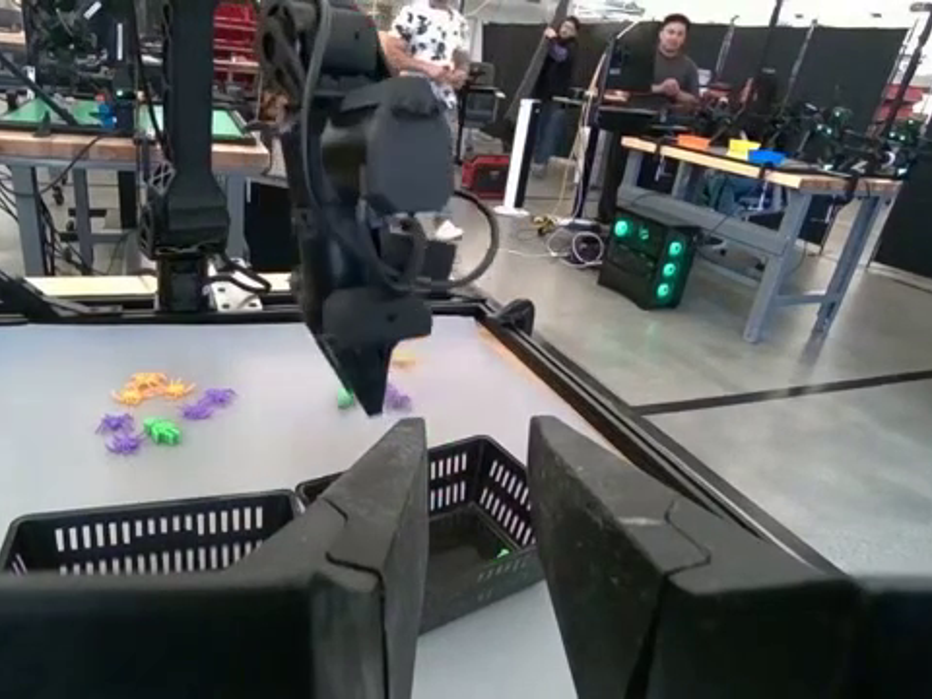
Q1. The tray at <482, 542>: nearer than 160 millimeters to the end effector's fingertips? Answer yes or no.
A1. No

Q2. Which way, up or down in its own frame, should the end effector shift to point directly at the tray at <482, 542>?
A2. Down

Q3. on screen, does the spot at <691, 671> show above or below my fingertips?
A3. Below

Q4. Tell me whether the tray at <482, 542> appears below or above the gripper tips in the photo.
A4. Below

